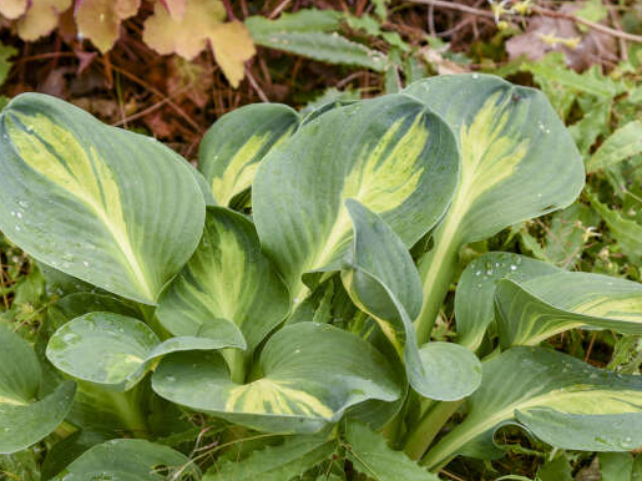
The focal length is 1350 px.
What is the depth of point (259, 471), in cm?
65.5
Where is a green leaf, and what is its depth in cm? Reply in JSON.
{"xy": [284, 381], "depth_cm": 63.6}
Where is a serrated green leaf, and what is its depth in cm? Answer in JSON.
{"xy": [414, 480], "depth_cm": 66.0}
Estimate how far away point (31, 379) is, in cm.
70.9
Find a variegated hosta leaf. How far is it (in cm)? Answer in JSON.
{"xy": [495, 168], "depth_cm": 75.6}
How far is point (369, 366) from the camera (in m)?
0.655
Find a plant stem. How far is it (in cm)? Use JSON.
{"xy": [429, 428], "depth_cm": 72.5}
